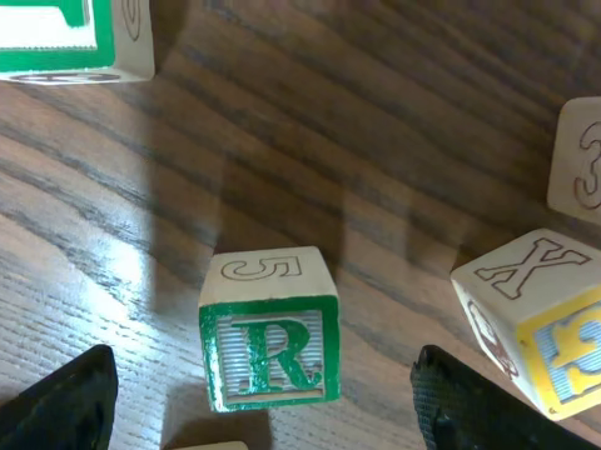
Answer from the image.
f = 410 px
(1) how far to the wooden cube at (557, 300) from the fingertips
A rough figure will do.
Solution: The gap is 68 millimetres.
